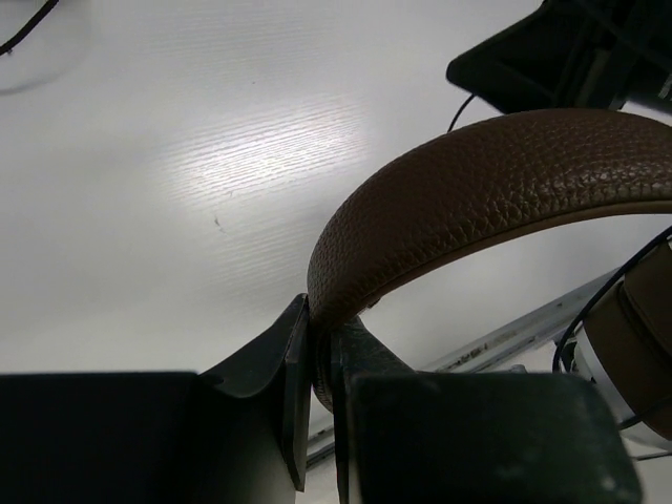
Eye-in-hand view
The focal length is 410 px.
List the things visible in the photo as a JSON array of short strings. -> ["brown leather-look headband", "brown and white rounded part", "black gripper fingers", "black cables", "white surface", "black object at the top right"]
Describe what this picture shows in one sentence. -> A black gripper is closed around a brown, leather-textured headband above a shiny white surface, with black cables and a brown and white rounded part nearby.
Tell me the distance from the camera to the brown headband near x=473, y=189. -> 3.5in
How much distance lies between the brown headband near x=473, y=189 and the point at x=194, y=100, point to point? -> 13.0in
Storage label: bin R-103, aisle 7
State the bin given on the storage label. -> R-103
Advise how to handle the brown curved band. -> Grip gently; avoid snagging cables.
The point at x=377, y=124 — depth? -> 16.2in
